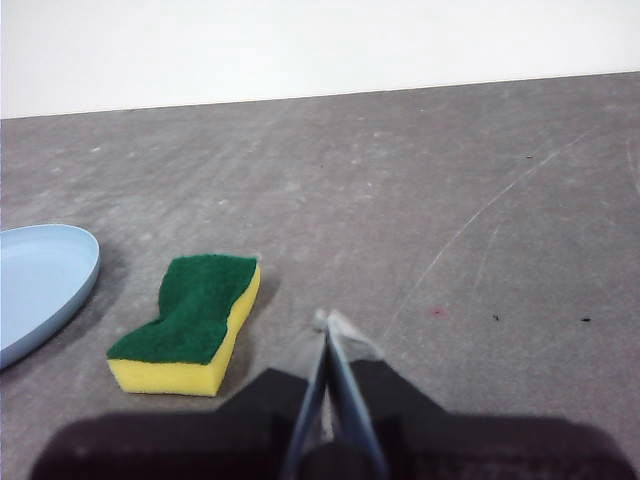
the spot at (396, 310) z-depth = 310mm.
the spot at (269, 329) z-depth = 310mm.
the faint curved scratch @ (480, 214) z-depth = 397mm.
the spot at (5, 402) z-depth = 284mm.
